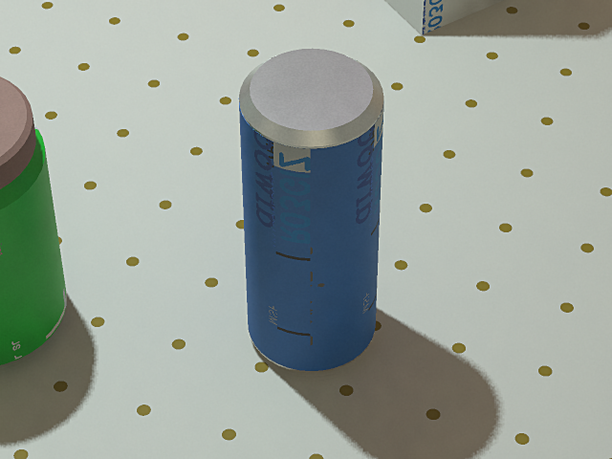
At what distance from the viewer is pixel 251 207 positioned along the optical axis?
680 mm

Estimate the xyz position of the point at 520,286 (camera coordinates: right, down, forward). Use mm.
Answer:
(92, 24, 768)

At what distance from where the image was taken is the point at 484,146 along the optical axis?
2.716 ft

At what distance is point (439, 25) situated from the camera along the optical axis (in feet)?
2.903

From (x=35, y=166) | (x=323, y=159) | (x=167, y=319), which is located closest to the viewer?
(x=323, y=159)

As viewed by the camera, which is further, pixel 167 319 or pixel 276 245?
pixel 167 319

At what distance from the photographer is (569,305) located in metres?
0.760

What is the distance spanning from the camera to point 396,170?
817 mm

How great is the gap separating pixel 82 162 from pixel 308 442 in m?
0.190

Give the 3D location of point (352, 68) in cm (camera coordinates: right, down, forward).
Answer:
(1.7, -5.9, 66.2)

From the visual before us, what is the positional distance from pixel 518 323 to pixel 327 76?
0.157 m

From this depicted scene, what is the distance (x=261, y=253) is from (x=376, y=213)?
4.7cm

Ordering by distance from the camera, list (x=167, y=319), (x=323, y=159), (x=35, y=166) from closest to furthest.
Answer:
(x=323, y=159) → (x=35, y=166) → (x=167, y=319)

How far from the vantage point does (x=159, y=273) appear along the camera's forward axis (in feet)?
2.537

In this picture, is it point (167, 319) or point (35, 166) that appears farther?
point (167, 319)

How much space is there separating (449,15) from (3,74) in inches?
8.63

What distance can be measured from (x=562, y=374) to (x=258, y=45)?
24.4cm

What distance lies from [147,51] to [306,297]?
0.738 ft

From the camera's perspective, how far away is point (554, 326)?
752 millimetres

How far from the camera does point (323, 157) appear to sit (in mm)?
643

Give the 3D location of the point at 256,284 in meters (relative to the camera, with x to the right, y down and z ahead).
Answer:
(-0.019, 0.022, 0.708)

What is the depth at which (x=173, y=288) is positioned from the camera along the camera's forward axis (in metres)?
0.767

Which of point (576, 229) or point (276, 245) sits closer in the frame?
point (276, 245)
